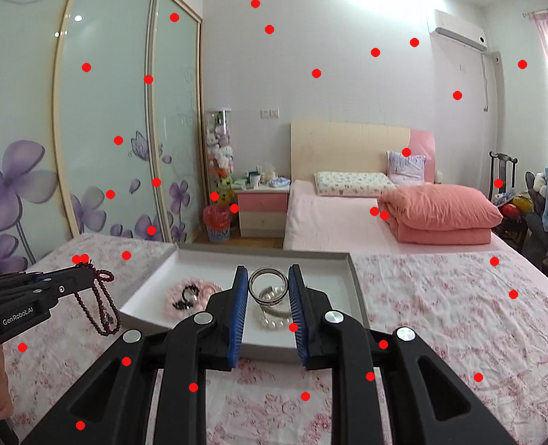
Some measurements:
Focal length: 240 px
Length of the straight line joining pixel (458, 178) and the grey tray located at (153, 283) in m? 2.95 m
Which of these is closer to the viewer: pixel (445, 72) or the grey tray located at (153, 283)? The grey tray located at (153, 283)
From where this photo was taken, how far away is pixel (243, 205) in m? 2.08 m
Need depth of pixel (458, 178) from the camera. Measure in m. 2.07 m
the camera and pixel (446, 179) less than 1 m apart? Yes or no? No
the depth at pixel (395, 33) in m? 1.60 m
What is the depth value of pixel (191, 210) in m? 2.11 m
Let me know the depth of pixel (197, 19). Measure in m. 1.63 m
